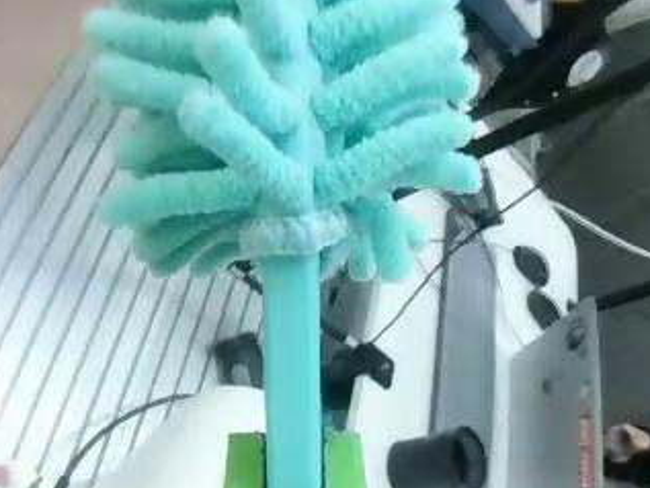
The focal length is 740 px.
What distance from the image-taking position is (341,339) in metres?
0.941

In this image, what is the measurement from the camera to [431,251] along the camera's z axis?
113.8cm

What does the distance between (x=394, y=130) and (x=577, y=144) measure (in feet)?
12.870

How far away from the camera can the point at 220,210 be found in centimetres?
11.7

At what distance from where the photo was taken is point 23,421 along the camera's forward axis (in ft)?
2.236

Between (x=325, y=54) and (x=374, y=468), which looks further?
(x=374, y=468)

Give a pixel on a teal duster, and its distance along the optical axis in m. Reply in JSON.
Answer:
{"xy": [283, 15], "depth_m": 0.110}

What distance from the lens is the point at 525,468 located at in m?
1.047

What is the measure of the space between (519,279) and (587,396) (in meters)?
0.375

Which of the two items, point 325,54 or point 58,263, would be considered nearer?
point 325,54

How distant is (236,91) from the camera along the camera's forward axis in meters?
0.106

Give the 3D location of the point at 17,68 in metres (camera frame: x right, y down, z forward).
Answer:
(-0.281, -0.165, 0.636)

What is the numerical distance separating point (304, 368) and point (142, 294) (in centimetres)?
74.8

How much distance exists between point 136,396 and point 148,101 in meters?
0.726

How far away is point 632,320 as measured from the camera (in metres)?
2.985

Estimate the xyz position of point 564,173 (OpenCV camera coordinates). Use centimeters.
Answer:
(125.4, -37.8, 375.3)

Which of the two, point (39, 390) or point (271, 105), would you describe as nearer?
point (271, 105)

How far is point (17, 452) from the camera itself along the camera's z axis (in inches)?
26.14
